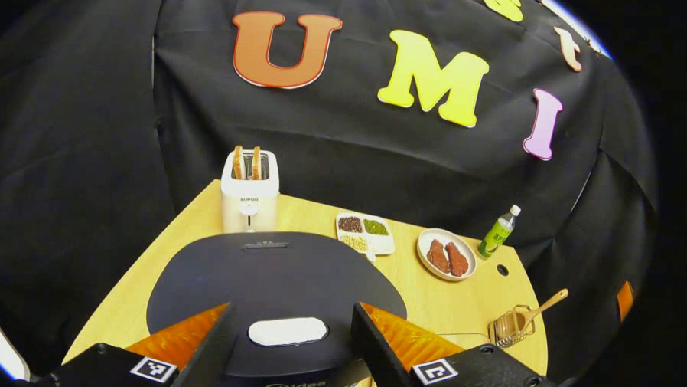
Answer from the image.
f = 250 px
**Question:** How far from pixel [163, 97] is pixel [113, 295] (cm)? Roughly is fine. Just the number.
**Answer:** 65

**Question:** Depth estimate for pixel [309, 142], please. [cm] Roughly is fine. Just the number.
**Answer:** 68

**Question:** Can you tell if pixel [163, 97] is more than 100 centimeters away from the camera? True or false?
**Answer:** False

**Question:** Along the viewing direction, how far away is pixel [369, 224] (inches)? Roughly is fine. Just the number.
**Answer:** 25

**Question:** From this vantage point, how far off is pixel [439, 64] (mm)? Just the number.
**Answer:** 559

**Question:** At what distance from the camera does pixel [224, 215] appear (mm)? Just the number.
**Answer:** 449

